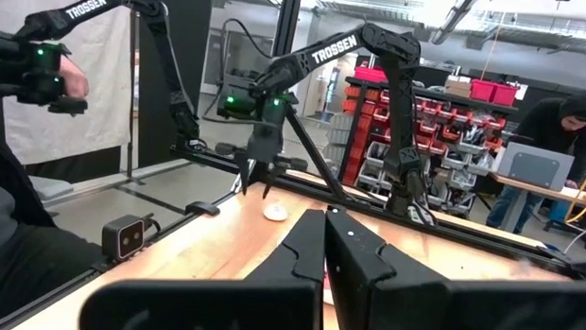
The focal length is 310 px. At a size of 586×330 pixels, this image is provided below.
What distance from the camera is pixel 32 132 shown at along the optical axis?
72.46 inches

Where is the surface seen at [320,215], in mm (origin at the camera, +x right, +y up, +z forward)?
(8, -15, 93)

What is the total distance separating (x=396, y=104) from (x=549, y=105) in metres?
2.135

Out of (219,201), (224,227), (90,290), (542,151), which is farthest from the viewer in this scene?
(542,151)

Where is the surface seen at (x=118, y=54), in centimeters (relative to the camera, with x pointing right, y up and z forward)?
(-127.4, 80.7, 222.0)

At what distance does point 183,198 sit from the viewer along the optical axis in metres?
2.475

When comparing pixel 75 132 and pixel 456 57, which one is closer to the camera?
pixel 75 132

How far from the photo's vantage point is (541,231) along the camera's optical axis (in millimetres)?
3059

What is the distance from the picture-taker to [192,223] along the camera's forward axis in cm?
54.1

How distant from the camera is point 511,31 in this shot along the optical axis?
3.891m

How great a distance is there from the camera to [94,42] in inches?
80.12

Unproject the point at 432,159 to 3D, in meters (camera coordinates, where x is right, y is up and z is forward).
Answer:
(0.973, 0.039, 2.128)

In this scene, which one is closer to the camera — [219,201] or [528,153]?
[219,201]

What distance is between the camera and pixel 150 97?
8.528 feet

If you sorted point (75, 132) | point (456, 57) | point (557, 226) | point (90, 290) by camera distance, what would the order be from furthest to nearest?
1. point (456, 57)
2. point (557, 226)
3. point (75, 132)
4. point (90, 290)

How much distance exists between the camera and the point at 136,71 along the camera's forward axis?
7.843 feet

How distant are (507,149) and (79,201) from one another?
2881 millimetres

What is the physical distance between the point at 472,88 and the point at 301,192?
1.772m

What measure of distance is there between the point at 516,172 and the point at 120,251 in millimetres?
2237

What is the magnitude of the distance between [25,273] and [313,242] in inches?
28.28

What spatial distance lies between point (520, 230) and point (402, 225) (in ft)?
7.681

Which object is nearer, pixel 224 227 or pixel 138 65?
pixel 224 227

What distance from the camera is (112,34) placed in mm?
2135
